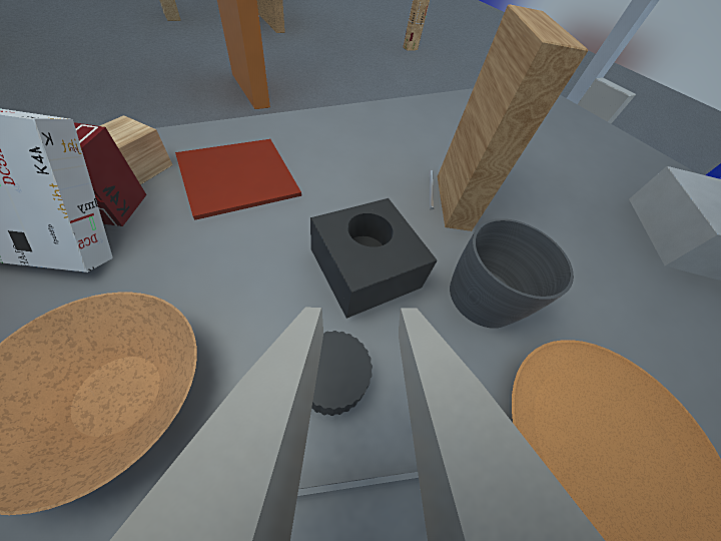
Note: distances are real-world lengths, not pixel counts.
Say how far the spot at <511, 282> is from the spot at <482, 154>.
About 11.4 cm.
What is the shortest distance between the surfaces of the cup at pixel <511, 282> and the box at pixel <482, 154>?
About 4.3 cm.
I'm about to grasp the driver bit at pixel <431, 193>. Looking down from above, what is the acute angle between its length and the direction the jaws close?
About 83 degrees.
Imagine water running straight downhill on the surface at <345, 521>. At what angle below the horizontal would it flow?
About 0 degrees.
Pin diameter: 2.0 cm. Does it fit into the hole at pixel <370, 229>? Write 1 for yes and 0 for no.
1
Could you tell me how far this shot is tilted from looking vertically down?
About 36 degrees.
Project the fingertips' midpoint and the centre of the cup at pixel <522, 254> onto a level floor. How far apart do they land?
About 14.3 cm.
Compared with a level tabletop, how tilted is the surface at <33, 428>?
About 45 degrees.
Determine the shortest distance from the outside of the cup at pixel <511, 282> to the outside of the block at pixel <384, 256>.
About 2.0 cm.
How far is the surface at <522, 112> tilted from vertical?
About 0 degrees.
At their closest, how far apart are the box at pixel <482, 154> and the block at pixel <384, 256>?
About 6.6 cm.
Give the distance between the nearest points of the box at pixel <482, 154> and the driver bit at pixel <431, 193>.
About 0.6 cm.
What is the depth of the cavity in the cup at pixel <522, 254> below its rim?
About 5.7 cm.
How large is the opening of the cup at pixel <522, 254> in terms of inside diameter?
About 6.9 cm.
